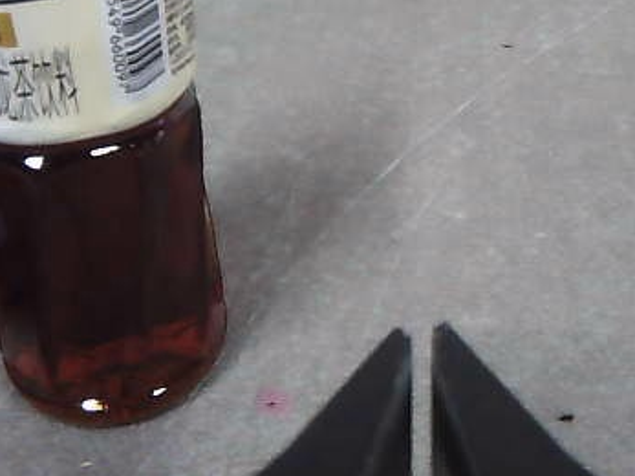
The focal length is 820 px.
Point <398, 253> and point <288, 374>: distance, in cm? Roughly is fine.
roughly 7 cm
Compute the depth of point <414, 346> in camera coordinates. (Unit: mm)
The depth is 273 mm.
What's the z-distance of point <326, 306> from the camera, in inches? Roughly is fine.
11 in or so.
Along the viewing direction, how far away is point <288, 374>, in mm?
I'd say 265 mm.
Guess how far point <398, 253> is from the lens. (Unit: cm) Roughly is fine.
Around 31 cm.
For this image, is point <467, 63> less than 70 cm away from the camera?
yes
